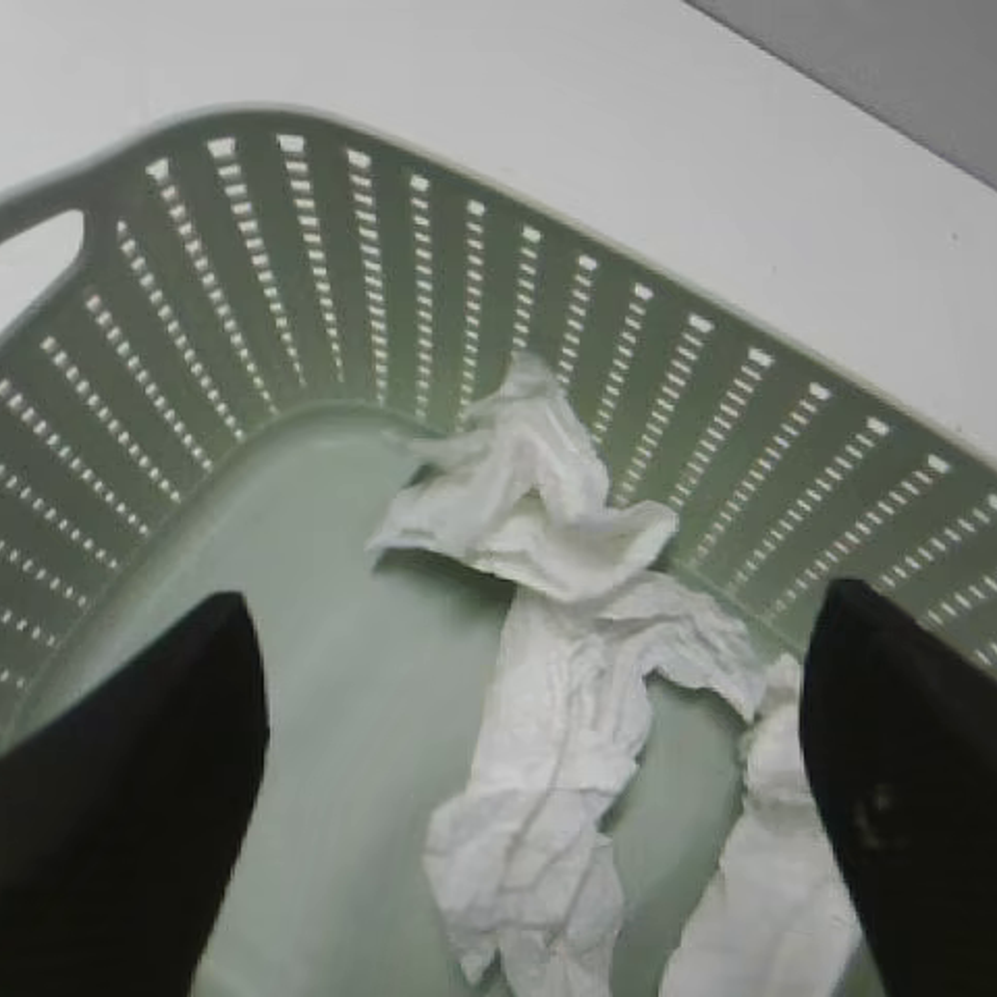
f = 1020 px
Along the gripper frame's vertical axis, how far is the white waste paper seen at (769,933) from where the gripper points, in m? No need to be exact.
down: 0.09
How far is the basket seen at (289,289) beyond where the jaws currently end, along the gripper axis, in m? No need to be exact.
0.11
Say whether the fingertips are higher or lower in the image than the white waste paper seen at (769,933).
higher
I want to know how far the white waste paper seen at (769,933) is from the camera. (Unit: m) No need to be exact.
0.20
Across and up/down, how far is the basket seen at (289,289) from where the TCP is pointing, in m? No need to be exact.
left: 0.05 / up: 0.02
